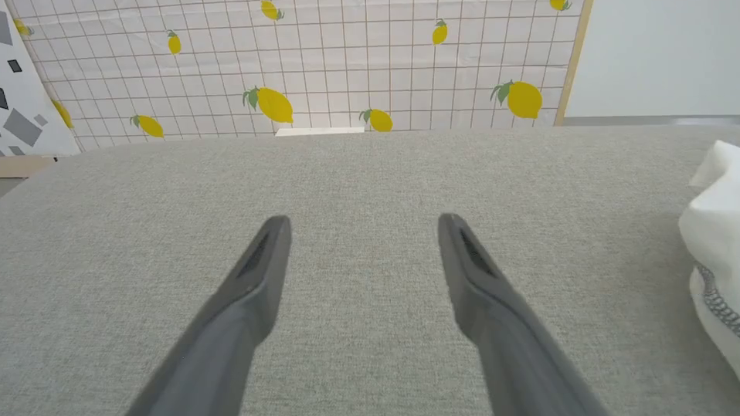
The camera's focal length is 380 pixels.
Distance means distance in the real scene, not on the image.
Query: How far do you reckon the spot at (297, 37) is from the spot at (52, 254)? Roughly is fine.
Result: Approx. 27 in.
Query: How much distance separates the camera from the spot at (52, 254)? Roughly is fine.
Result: Approx. 10 in.
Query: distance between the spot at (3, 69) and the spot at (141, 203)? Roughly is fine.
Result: Approx. 38 in.
